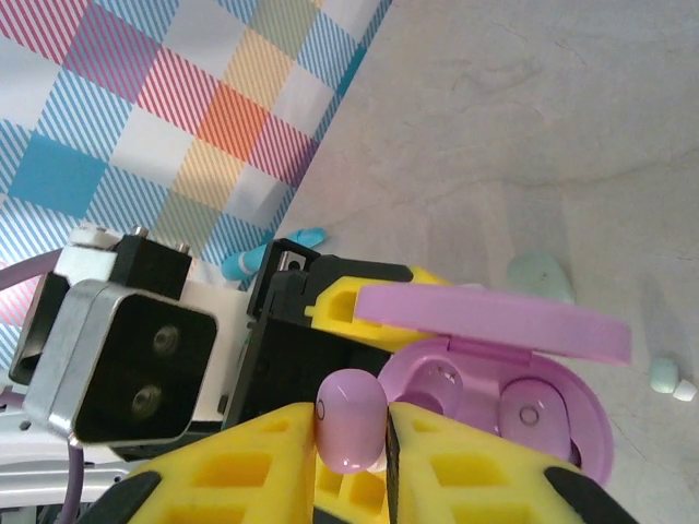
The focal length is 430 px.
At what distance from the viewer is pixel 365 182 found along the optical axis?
22.07 inches

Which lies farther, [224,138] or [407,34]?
[224,138]

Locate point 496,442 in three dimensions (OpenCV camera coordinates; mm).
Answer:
(25, 30, 71)

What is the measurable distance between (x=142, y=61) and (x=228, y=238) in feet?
0.92

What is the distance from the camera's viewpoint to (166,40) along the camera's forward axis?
56.8cm

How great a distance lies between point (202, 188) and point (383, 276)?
0.58 metres

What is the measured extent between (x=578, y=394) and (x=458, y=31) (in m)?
0.53

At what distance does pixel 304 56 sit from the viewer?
673 mm

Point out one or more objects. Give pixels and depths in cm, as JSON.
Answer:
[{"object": "pale green case", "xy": [541, 274], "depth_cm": 32.2}, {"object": "tiny pale earbud", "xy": [666, 378], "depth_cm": 25.8}, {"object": "purple earbud", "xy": [347, 419], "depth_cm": 8.4}]

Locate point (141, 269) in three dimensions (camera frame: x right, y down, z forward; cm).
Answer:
(-6.2, 0.2, 13.0)

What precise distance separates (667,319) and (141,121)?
624mm

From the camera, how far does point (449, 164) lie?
1.513 ft

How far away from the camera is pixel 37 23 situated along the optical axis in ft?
1.63

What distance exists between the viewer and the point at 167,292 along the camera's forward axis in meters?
0.14

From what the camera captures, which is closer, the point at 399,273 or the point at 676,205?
the point at 399,273

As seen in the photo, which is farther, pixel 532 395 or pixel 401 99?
pixel 401 99

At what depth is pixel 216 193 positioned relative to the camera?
2.218ft

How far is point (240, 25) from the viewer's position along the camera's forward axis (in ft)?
2.00
